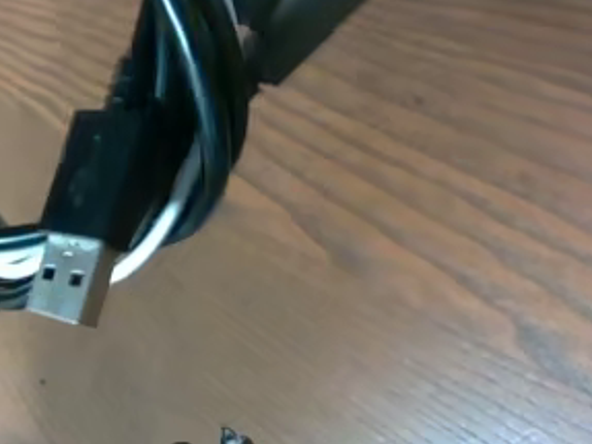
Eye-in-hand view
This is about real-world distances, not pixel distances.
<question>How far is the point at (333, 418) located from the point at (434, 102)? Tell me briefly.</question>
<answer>They're about 13.2 centimetres apart.</answer>
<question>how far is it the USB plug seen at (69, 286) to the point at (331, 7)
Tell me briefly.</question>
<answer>Just about 8.0 centimetres.</answer>
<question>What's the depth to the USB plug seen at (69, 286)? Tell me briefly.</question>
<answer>Around 9.7 centimetres.</answer>
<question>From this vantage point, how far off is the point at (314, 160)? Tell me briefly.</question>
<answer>Looks like 30.3 centimetres.</answer>
